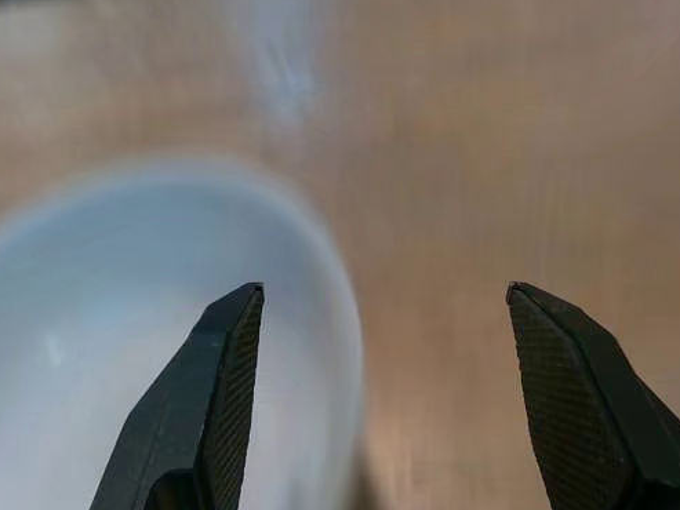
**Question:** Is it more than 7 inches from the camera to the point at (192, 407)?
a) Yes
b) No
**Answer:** b) No

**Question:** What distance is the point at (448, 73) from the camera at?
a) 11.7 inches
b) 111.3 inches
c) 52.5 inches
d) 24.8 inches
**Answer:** a) 11.7 inches

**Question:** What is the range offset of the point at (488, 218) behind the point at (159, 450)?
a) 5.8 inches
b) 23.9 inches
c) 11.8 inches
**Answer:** a) 5.8 inches

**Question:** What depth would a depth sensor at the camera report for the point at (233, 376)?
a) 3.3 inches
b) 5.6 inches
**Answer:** a) 3.3 inches

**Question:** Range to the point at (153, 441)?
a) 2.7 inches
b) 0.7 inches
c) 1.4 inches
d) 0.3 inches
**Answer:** a) 2.7 inches

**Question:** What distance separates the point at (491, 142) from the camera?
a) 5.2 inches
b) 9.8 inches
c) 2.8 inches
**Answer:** b) 9.8 inches

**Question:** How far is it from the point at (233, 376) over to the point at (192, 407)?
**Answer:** 0.4 inches.

